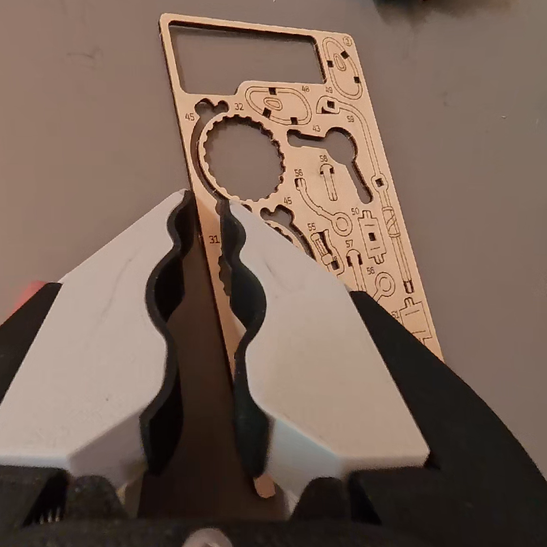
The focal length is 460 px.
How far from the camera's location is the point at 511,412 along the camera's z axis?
20.7 centimetres

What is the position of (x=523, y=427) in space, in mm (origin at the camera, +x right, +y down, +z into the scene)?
(100, 62, 209)

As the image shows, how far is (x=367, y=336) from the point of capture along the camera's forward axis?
3.47 inches

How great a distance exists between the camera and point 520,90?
25.7cm

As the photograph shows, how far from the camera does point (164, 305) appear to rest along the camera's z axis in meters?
0.10

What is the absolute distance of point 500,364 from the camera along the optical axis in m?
0.21

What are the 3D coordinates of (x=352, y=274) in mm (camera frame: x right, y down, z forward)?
(28, -1, 179)

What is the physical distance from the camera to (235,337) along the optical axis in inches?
5.95

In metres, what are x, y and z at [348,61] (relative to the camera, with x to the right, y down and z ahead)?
(0.030, -0.093, 0.200)

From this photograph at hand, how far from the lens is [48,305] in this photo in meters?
0.09

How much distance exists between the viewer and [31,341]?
0.08m

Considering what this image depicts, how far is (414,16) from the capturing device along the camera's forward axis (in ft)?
0.75
